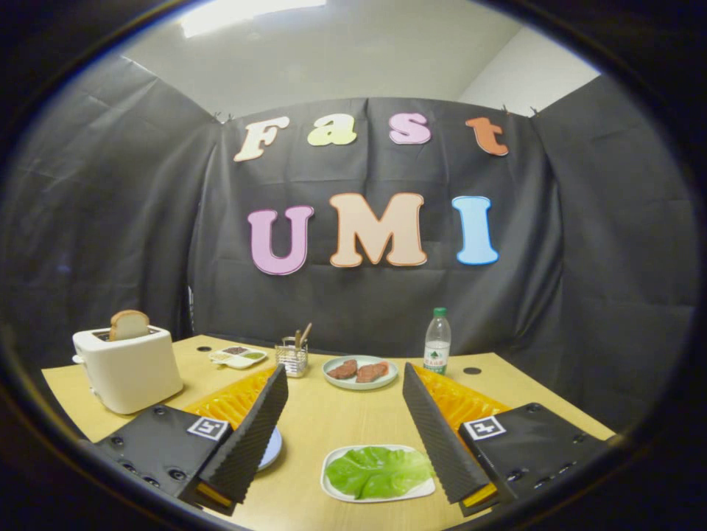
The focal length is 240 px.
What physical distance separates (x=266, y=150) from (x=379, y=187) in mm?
632

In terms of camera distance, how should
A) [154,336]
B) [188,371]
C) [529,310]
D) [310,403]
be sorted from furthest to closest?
1. [529,310]
2. [188,371]
3. [310,403]
4. [154,336]

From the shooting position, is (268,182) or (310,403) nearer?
(310,403)

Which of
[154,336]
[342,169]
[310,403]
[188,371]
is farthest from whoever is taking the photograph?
[342,169]

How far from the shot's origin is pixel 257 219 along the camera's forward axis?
985 mm

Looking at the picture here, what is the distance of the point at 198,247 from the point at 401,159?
40.84 inches

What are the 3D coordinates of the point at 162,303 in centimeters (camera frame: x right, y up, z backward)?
(-84.0, -18.0, -80.3)

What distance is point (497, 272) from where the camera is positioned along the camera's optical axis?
808 millimetres

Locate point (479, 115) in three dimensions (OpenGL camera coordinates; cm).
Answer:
(65.8, 91.8, -90.0)

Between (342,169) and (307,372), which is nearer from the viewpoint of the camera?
(307,372)

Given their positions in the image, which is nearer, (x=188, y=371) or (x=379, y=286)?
(x=188, y=371)

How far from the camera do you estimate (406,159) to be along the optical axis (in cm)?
92.1

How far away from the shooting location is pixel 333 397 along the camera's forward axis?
46.4 cm

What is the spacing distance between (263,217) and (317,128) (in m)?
0.58

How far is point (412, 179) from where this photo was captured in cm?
90.6

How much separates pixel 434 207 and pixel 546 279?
1.954 ft

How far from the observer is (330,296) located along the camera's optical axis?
0.90m

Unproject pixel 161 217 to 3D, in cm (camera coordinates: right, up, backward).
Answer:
(-86.0, 25.6, -81.1)

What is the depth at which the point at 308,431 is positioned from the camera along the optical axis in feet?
1.07

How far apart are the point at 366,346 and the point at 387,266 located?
1.152 feet

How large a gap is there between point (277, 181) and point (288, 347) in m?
0.82

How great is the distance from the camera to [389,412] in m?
0.40

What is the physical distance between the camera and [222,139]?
1.10 m
